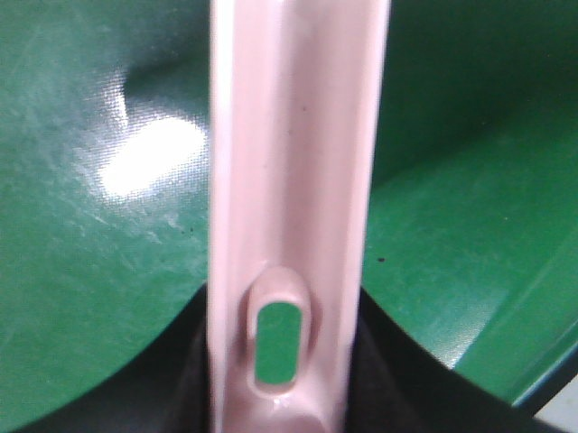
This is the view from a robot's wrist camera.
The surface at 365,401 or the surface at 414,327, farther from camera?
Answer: the surface at 414,327
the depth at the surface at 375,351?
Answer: about 0.081 metres
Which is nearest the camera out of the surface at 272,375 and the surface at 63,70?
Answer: the surface at 63,70
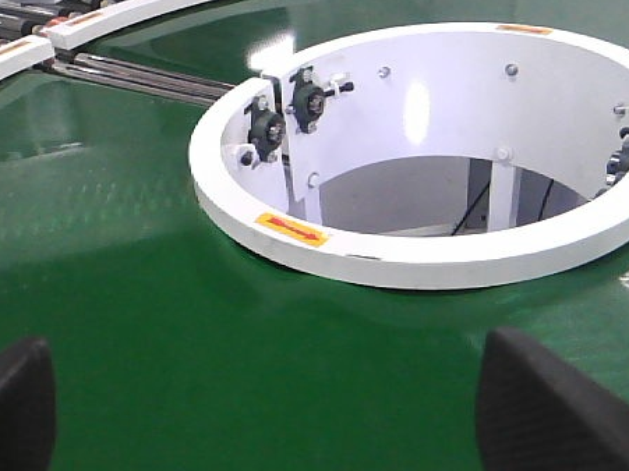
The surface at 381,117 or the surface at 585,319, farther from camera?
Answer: the surface at 381,117
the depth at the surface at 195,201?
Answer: about 0.812 metres
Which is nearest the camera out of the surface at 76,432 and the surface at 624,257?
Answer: the surface at 76,432
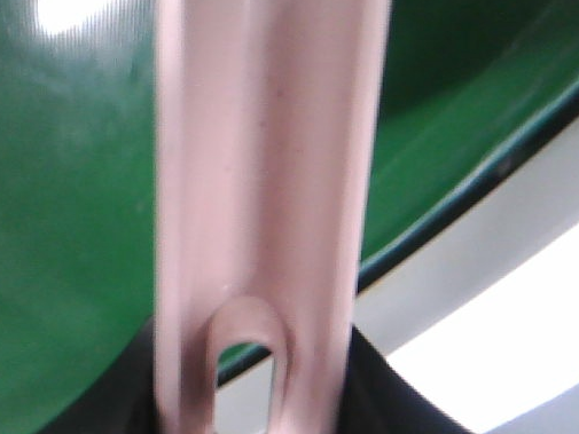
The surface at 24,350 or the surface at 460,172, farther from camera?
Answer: the surface at 24,350
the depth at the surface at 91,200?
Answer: about 0.201 metres
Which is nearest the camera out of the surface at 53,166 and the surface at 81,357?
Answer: the surface at 53,166
